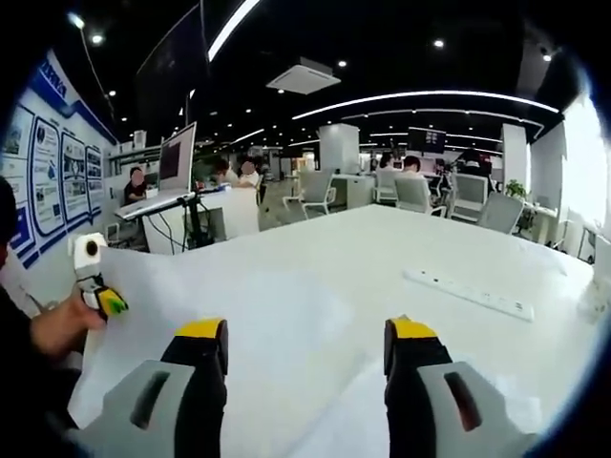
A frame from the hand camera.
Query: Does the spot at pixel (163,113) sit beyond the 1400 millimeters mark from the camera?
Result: Yes
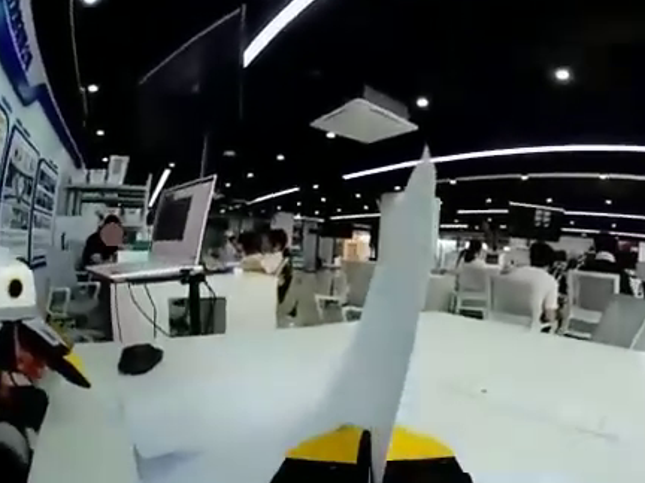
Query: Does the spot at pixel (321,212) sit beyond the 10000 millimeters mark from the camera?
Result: No
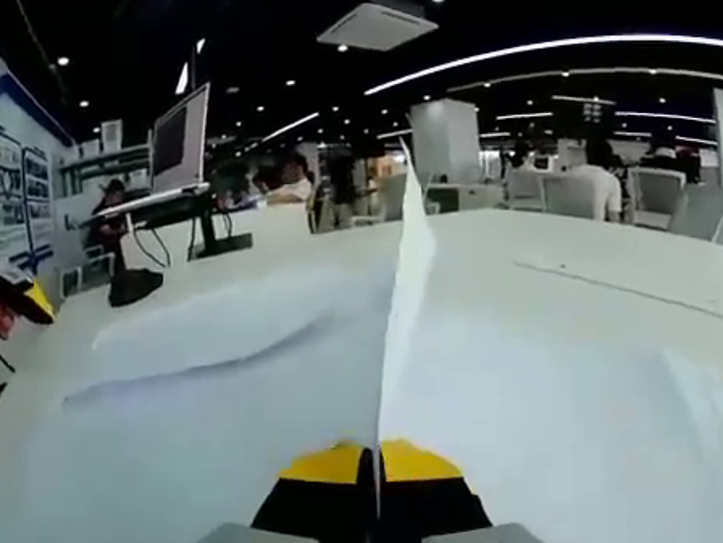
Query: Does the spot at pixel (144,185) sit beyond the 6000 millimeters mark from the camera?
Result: No
